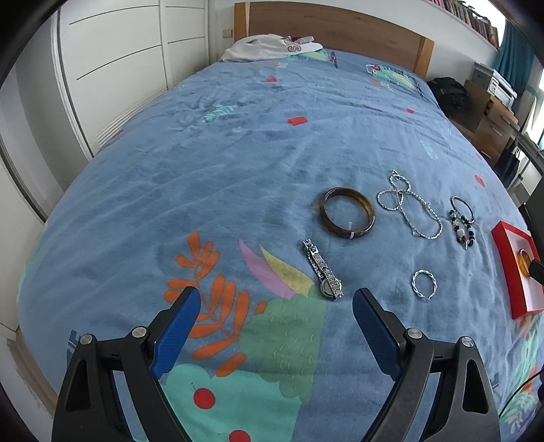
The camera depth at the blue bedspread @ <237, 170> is 29.4 cm.
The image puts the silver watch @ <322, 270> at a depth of 21.9 cm.
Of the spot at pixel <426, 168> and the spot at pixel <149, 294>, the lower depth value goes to the spot at pixel <149, 294>.
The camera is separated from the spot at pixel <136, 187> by 28.0 cm.
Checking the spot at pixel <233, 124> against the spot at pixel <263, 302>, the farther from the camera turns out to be the spot at pixel <233, 124>.
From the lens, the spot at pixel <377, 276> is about 21.5 cm away.
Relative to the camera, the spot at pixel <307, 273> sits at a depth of 21.7 cm.
